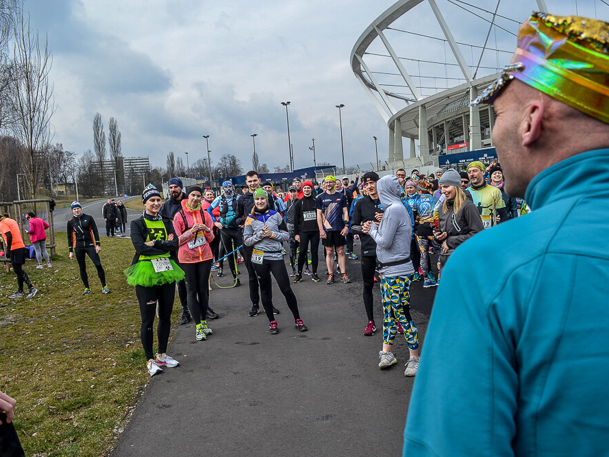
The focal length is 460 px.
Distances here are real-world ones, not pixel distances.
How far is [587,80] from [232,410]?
4.33 m

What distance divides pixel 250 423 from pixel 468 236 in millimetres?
3316

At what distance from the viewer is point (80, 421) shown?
178 inches

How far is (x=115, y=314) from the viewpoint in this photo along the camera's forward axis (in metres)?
9.05

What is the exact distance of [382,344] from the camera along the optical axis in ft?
19.8

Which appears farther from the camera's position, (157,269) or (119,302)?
(119,302)

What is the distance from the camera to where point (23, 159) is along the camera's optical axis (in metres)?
19.9

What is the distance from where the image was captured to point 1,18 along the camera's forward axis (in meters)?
13.2

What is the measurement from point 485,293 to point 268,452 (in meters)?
3.34

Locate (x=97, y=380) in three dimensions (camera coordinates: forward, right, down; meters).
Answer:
(5.61, -2.51, 1.85)

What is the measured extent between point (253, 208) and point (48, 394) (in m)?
3.65

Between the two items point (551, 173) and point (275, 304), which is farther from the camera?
point (275, 304)

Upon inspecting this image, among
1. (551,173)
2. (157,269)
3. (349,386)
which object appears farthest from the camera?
(157,269)

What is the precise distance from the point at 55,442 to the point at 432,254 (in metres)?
10.7

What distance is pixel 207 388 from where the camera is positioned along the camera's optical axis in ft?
16.7

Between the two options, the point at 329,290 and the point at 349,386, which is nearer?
the point at 349,386

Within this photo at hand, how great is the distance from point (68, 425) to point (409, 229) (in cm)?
412

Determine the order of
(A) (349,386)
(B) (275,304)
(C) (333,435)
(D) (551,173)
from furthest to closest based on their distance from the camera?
(B) (275,304) → (A) (349,386) → (C) (333,435) → (D) (551,173)

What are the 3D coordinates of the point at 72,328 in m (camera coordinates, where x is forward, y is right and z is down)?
(8.32, -4.18, 1.80)

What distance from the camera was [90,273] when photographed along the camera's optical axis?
1456 centimetres

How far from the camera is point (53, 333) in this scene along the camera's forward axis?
8.10 m

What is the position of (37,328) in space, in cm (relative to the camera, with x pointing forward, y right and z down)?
(862, -497, 186)

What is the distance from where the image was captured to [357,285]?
10.1m
